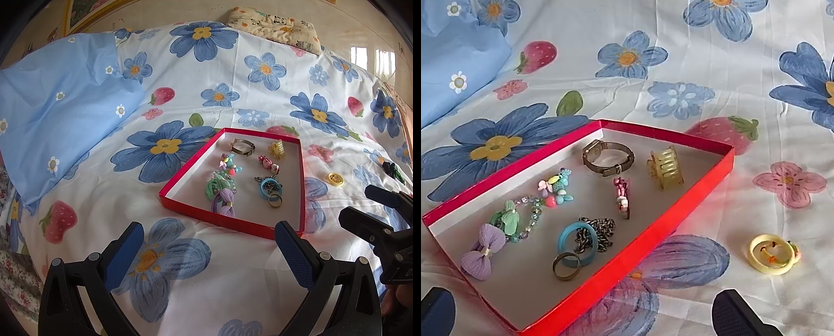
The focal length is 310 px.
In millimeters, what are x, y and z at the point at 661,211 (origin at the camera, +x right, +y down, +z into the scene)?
(31, 39, 283)

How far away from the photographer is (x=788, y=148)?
1.144 ft

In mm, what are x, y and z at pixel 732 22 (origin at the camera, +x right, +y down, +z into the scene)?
(204, -275, 515)

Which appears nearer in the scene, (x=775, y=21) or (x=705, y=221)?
(x=705, y=221)

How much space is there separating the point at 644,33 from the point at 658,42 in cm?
3.3

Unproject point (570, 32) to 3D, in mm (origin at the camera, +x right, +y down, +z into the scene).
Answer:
(-118, -308, 641)

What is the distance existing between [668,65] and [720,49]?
10.6 cm

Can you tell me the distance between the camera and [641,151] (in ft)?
1.283

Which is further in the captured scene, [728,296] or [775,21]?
[775,21]

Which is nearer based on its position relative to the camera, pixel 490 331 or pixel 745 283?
pixel 490 331

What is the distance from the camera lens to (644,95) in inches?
20.37

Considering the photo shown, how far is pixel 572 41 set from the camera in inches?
25.50

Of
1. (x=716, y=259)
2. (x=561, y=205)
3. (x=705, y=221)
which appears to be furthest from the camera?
(x=561, y=205)

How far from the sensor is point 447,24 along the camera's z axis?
68.7cm

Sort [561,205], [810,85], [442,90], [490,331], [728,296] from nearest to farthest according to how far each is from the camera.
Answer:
[728,296], [490,331], [561,205], [810,85], [442,90]

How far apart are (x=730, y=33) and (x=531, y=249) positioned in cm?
50.8

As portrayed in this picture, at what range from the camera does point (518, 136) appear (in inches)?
18.51

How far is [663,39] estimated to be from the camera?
57.7 cm

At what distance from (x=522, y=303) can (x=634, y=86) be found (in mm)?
423

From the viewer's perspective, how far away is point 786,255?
0.682ft

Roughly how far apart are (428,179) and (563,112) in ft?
0.825

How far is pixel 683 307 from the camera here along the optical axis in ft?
0.598

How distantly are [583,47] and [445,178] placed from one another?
411mm
